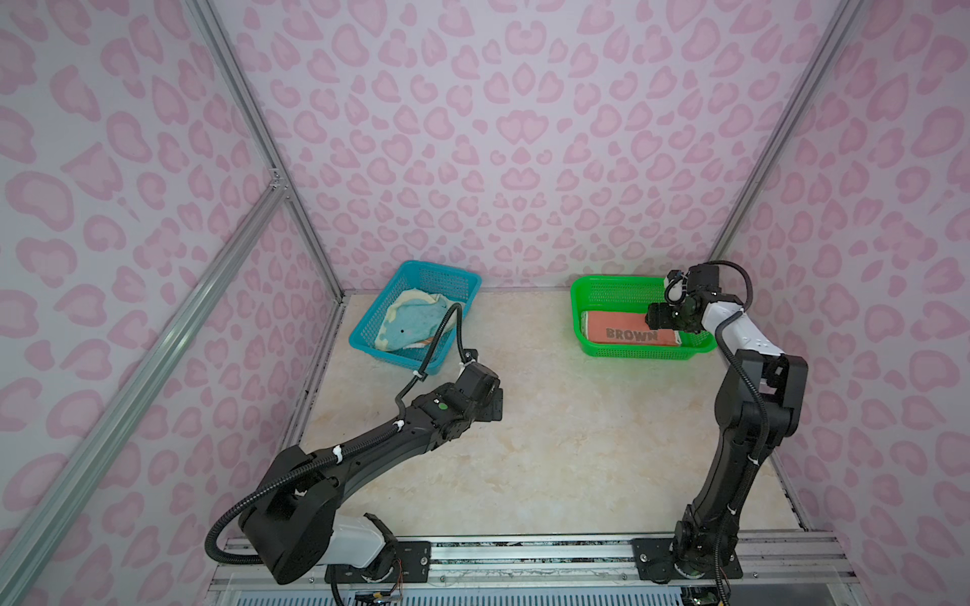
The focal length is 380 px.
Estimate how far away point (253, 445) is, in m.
0.867
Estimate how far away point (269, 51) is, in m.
0.766
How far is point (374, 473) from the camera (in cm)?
49.8
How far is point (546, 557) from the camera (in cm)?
76.4
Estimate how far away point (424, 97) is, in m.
0.840
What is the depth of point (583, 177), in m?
0.983
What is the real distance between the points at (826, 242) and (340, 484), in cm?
101.0
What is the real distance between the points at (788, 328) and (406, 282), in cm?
102.6
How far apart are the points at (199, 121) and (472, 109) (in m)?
0.537
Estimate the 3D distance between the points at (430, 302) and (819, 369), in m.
0.967
